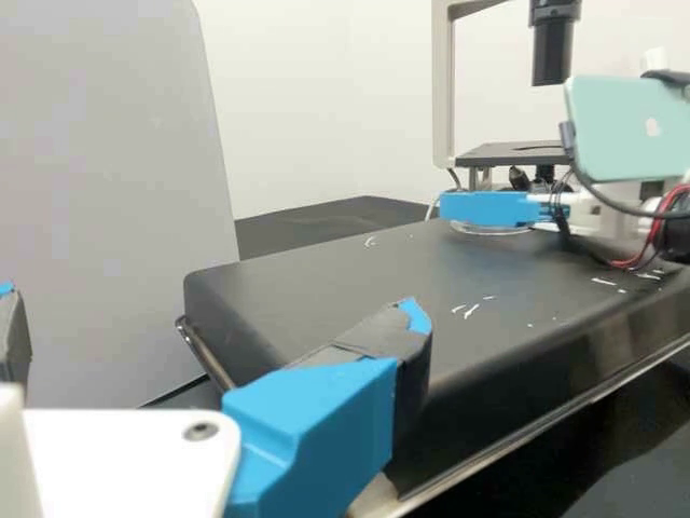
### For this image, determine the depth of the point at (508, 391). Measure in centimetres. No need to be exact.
~25 centimetres

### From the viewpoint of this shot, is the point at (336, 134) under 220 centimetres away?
Yes

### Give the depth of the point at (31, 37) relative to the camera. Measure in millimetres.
~350 millimetres

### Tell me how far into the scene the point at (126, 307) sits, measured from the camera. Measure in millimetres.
~427 millimetres

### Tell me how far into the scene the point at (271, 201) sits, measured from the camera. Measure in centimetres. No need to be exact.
~131 centimetres

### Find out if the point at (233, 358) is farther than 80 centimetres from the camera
No

